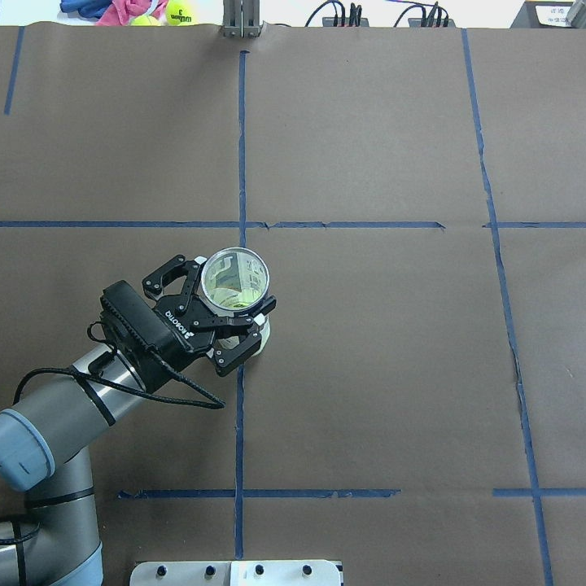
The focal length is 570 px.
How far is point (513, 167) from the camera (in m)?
0.939
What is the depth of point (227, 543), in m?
0.735
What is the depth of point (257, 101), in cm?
98.1
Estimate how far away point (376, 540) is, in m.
0.739
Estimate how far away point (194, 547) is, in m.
0.734
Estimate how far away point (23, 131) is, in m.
0.957
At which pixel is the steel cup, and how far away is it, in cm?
(583, 14), 107.9 cm
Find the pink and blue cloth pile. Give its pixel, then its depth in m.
(106, 12), 1.165 m
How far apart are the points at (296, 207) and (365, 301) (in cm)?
18.7
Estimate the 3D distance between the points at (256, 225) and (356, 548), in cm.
48.4
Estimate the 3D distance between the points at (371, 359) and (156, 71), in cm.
62.5
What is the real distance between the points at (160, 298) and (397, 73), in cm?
64.7
